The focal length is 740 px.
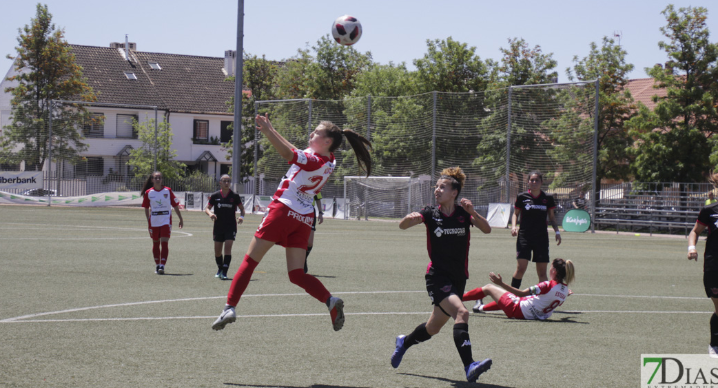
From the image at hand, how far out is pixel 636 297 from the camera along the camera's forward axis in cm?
1211

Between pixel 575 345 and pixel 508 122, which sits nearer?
pixel 575 345

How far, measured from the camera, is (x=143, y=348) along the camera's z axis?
715cm

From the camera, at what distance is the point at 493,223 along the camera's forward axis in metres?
36.2

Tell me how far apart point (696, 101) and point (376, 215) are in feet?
58.8

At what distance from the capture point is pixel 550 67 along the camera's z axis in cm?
4800

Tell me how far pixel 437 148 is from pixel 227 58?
116 feet

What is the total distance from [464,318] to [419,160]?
35.6 meters

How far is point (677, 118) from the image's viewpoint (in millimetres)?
40090

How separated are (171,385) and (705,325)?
693 centimetres

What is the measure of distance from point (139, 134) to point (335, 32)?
34.3 m

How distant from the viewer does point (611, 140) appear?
1710 inches

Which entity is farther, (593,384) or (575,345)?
(575,345)

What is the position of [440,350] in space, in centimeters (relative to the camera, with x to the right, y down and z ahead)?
(84, 161, 758)

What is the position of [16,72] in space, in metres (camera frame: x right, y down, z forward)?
(-28.54, -10.10, 61.64)

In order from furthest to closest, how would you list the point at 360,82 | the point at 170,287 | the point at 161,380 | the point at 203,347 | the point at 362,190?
the point at 360,82, the point at 362,190, the point at 170,287, the point at 203,347, the point at 161,380

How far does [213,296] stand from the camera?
11115mm

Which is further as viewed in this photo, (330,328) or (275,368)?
(330,328)

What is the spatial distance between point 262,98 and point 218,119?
6990mm

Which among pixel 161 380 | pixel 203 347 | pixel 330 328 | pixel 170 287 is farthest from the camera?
pixel 170 287

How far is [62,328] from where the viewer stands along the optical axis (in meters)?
8.13

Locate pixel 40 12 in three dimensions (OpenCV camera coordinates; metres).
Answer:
(-21.15, -12.10, 49.23)

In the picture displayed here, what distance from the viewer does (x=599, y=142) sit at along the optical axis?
145 feet
